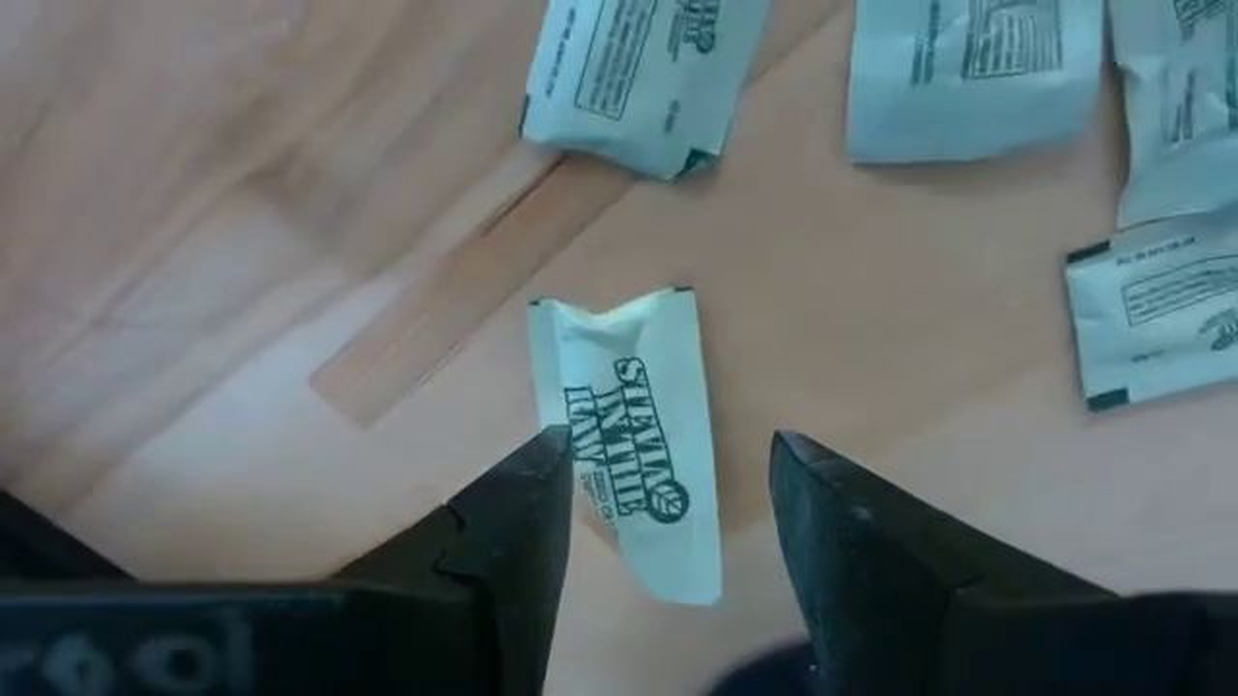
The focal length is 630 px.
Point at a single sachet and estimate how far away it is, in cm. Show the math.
Location: (639, 443)
Opposite edges: (612, 311), (639, 582)
Apparent size = √((639 − 612)² + (582 − 311)²) = 272 px
Physical size ≈ 5.6 cm
Distance from the camera = focal length × physical size ÷ apparent size = 630 × 5.6 ÷ 272 = 13.0 cm
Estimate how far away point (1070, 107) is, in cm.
9.8
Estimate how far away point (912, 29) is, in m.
0.095
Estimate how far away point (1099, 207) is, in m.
0.106
